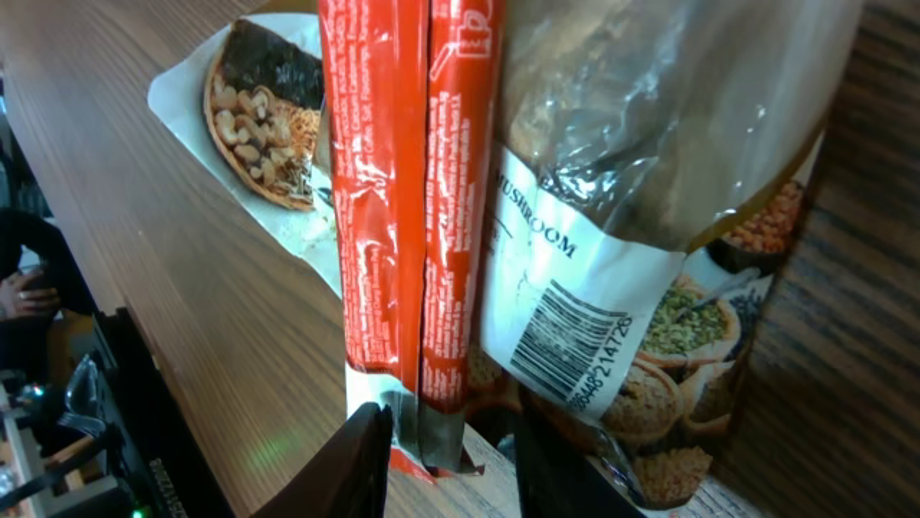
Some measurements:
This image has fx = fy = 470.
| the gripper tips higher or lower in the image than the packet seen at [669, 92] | lower |
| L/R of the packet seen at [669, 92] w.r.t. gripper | right |
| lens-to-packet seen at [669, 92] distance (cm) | 5.5 |
